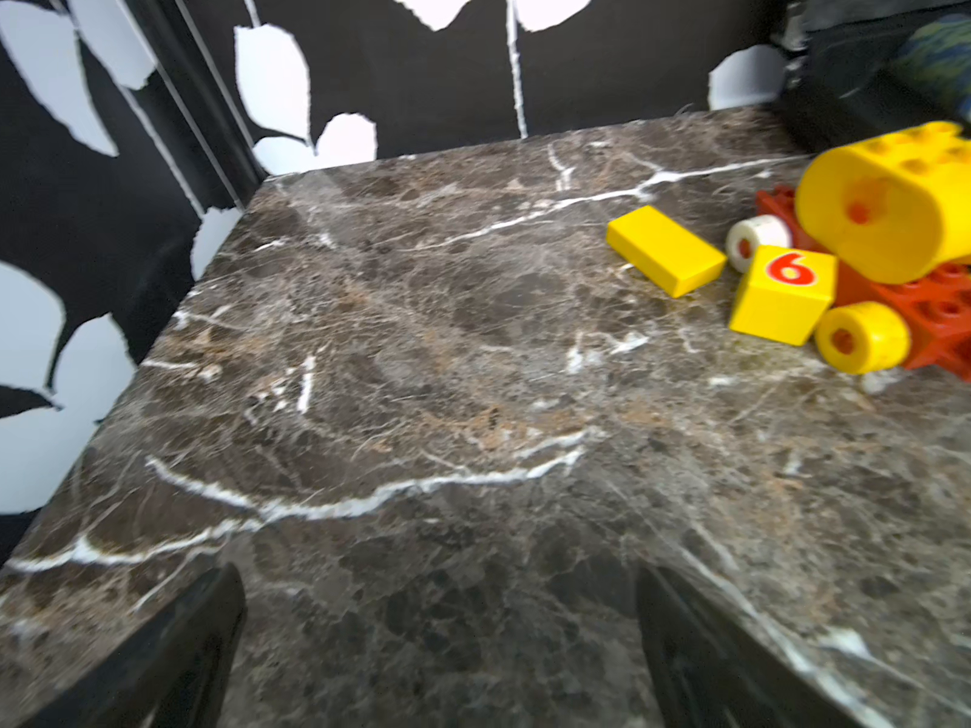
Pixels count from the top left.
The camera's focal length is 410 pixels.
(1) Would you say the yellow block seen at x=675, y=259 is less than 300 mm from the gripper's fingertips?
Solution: Yes
